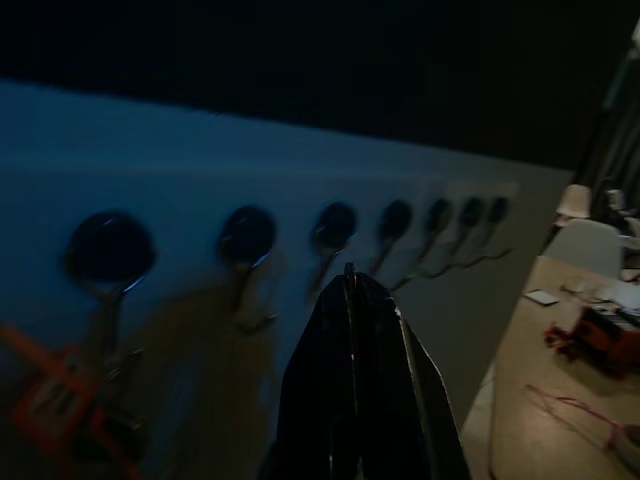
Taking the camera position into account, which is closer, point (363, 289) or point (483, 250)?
point (363, 289)

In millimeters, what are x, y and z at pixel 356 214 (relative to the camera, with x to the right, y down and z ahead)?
(14, -12, 158)

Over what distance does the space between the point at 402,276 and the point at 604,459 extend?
50.1 centimetres

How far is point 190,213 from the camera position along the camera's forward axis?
0.108 m

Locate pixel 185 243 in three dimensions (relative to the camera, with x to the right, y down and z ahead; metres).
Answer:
(-0.037, 0.000, 0.109)

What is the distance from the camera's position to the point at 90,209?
0.092 metres

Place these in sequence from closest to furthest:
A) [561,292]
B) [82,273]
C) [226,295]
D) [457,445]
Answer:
[457,445] → [82,273] → [226,295] → [561,292]

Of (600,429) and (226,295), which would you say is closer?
(226,295)

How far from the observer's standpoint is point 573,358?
2.349 ft

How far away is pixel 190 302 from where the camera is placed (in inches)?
4.47

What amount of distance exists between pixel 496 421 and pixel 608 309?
42.4 cm

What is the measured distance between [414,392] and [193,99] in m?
0.087

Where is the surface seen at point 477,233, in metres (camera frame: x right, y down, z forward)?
(0.098, -0.007, 0.249)

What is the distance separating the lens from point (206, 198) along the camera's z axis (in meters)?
0.110

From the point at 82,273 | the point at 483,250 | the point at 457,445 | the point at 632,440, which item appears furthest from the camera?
the point at 632,440

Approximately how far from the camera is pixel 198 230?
4.37 inches

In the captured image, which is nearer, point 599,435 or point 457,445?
point 457,445

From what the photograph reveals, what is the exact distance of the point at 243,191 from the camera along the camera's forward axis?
118mm

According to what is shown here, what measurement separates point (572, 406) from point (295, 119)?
65.4 cm

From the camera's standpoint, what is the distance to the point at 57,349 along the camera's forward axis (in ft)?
0.307

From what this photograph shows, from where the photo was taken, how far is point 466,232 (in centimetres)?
23.7

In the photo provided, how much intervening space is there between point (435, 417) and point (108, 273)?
80mm
